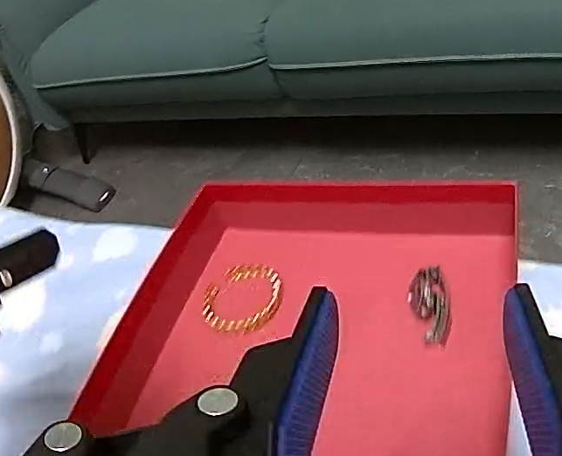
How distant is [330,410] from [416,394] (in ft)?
0.17

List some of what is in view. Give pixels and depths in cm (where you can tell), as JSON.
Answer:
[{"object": "gold bracelet", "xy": [241, 300]}, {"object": "red tray", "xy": [138, 327], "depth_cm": 35.7}, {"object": "silver watch", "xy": [433, 304], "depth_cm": 32.4}]

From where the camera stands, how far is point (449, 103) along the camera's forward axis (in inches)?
32.41

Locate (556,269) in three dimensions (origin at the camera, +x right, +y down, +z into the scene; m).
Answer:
(0.178, 0.031, 0.319)

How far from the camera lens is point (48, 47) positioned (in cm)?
119.8

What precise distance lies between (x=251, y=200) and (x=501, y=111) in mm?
560

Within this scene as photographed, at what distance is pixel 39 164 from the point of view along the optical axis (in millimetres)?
1409

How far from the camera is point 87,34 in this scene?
1133 millimetres

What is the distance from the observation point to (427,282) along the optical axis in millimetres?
332

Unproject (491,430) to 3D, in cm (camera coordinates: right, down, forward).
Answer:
(10.7, 11.3, 26.2)

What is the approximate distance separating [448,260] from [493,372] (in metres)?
0.09

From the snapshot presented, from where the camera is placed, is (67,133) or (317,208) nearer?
(317,208)

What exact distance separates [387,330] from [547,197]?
0.69m

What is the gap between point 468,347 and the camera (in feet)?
1.00

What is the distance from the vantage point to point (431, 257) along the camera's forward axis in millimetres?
365

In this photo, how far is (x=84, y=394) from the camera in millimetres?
308

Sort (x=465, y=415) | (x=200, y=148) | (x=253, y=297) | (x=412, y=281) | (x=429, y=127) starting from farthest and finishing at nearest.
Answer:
(x=200, y=148), (x=429, y=127), (x=253, y=297), (x=412, y=281), (x=465, y=415)

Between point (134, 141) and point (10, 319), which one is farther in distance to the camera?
point (134, 141)
